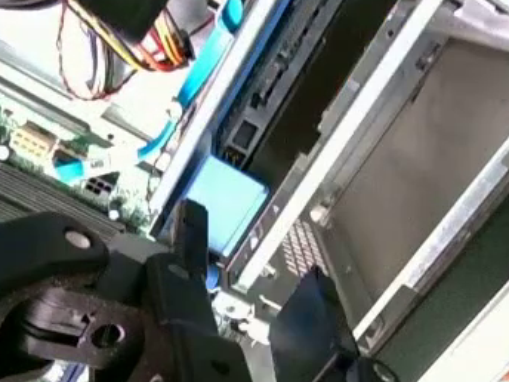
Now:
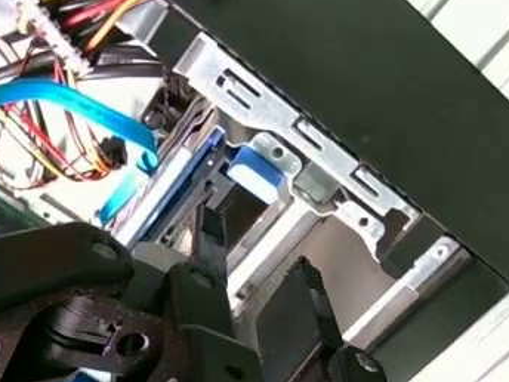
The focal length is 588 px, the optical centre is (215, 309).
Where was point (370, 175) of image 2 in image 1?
out of view
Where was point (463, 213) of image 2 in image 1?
out of view
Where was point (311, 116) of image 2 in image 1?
out of view
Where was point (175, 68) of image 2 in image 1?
out of view
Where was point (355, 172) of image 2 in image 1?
out of view
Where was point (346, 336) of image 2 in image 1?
[507, 146]
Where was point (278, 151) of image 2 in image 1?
out of view
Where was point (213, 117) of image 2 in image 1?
out of view
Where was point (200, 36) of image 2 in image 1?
out of view
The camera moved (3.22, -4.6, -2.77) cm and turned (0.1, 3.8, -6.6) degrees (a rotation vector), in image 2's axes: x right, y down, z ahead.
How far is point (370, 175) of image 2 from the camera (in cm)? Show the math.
Match in image 1: out of view, so can't triangulate
Depth: about 16.9 cm
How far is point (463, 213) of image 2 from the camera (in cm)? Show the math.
Match in image 1: out of view, so can't triangulate
Depth: about 16.9 cm
